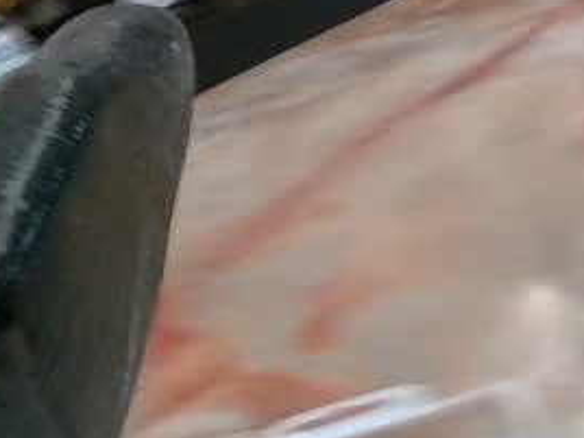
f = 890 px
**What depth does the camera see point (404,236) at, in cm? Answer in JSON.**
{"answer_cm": 38}

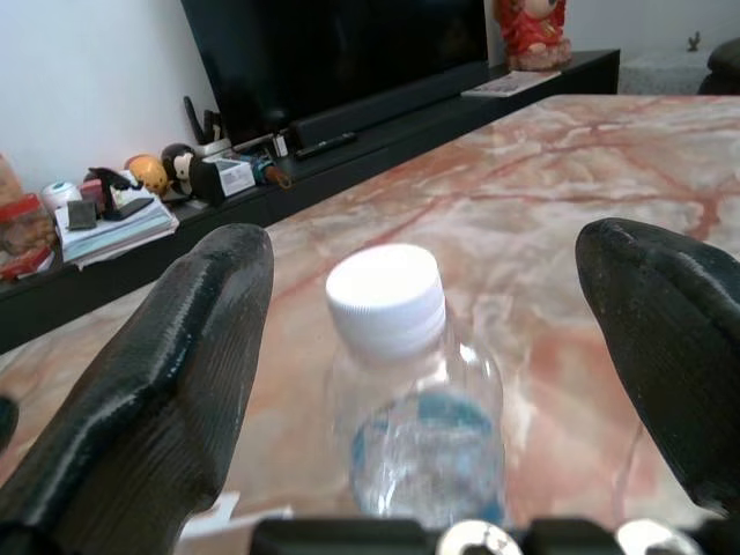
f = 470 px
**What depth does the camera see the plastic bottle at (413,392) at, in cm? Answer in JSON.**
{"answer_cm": 12}

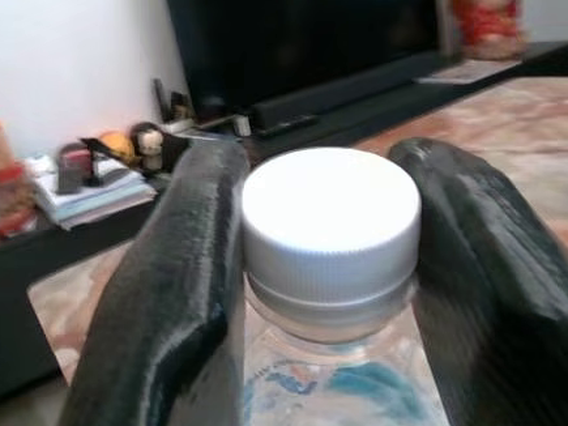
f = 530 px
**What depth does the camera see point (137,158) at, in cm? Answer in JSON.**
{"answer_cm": 154}

